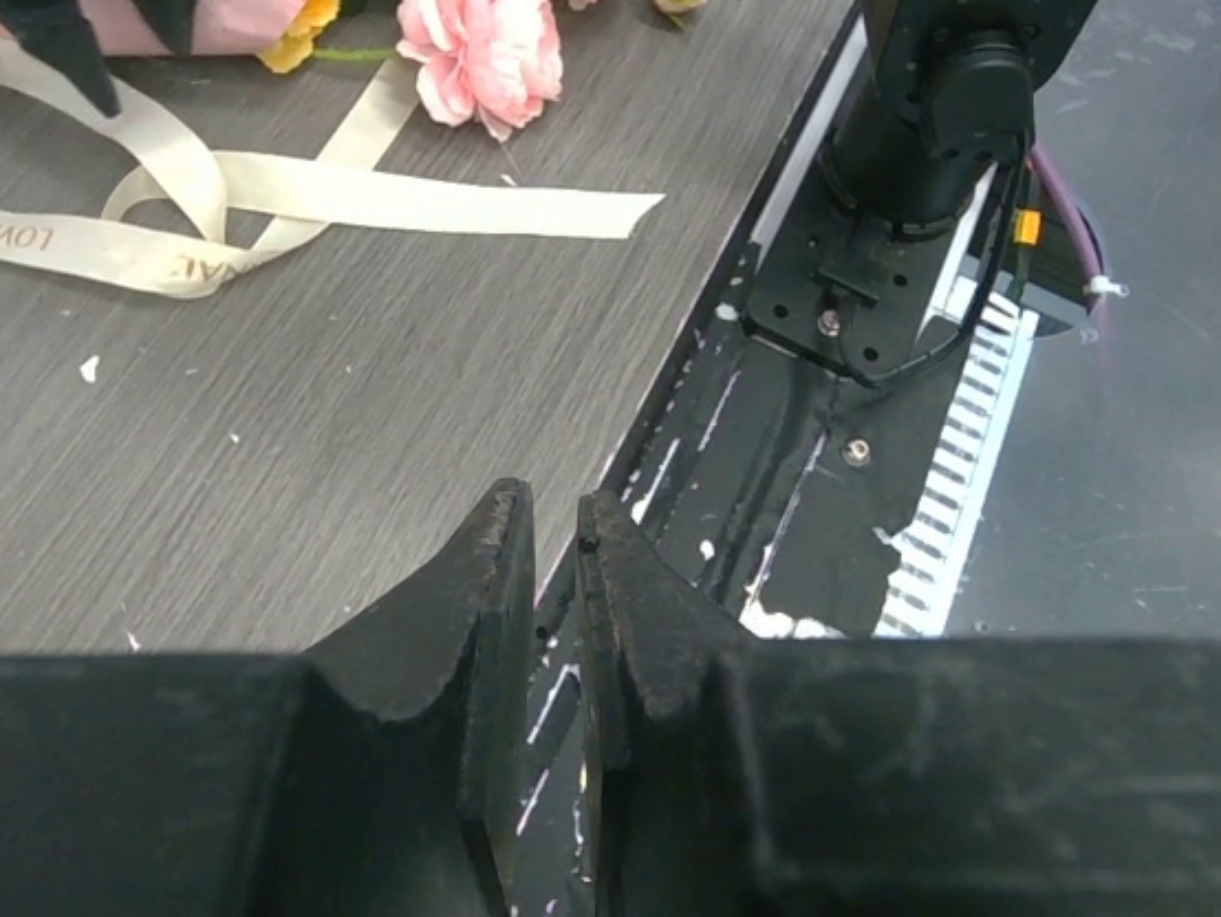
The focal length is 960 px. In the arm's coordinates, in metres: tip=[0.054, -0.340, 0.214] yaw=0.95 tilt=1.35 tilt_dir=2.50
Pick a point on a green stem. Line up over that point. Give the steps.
Green stem: pixel (329, 56)
Going straight down, the gripper lands at: (492, 712)
Gap right in the image ≈ -0.083 m
Gap up in the image ≈ 0.274 m
Image right, in the arm's axes = (cos(yaw), sin(yaw)) = (cos(0.95), sin(0.95)) = (0.582, 0.813)
Image up, in the arm's axes = (-sin(yaw), cos(yaw)) = (-0.813, 0.582)
Move = gap right × image right + gap up × image up = -0.083 × (0.582, 0.813) + 0.274 × (-0.813, 0.582) = (-0.271, 0.092) m
Goal = tip + move = (0.054, -0.340) + (-0.271, 0.092) = (-0.217, -0.248) m
Length of the move = √((-0.271)² + 0.092²) = 0.286 m
Lined up before the move (within 0.02 m)? 0.286 ≥ 0.02, so no
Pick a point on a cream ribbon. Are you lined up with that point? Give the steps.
Cream ribbon: pixel (329, 190)
Going straight down, the gripper lands at: (492, 712)
Gap right in the image ≈ -0.076 m
Gap up in the image ≈ 0.205 m
Image right, in the arm's axes = (cos(yaw), sin(yaw)) = (cos(0.95), sin(0.95)) = (0.582, 0.813)
Image up, in the arm's axes = (-sin(yaw), cos(yaw)) = (-0.813, 0.582)
Move = gap right × image right + gap up × image up = -0.076 × (0.582, 0.813) + 0.205 × (-0.813, 0.582) = (-0.211, 0.058) m
Goal = tip + move = (0.054, -0.340) + (-0.211, 0.058) = (-0.157, -0.282) m
Length of the move = √((-0.211)² + 0.058²) = 0.219 m
Lined up (within 0.02 m)? 0.219 ≥ 0.02, so no
